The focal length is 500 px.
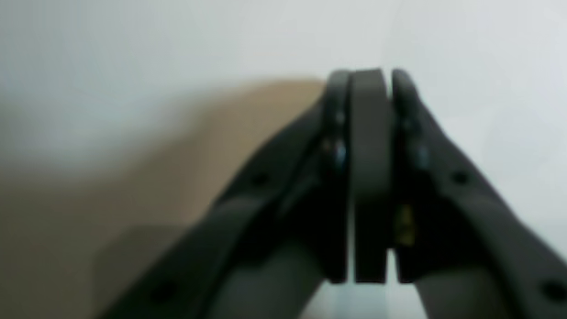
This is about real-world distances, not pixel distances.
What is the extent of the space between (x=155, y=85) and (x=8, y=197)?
0.169ft

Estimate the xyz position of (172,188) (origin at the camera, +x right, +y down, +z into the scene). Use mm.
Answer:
(-28, 7, 138)

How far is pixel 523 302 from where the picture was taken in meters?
0.058

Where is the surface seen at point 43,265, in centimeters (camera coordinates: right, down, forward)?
(-6.4, 2.8, 15.0)

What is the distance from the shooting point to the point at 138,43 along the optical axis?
135 millimetres

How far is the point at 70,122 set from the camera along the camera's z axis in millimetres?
142

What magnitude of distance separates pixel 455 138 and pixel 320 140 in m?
0.045

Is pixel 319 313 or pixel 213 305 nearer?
pixel 213 305

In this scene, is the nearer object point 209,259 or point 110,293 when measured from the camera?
point 209,259

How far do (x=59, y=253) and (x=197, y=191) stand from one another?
4.3 centimetres

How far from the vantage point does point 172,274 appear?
70mm

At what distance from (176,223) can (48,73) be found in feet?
0.170

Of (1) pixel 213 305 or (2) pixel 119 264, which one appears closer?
(1) pixel 213 305

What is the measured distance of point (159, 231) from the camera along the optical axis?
141 mm

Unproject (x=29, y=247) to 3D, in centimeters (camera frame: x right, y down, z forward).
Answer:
(-6.7, 2.3, 15.0)

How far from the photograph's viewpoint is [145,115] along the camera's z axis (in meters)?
0.137

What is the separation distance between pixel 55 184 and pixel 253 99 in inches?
2.32

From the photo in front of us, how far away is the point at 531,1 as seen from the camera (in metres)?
0.114

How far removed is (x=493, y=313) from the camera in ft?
0.210

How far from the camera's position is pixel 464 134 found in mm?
121

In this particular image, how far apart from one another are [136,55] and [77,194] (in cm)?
4.1
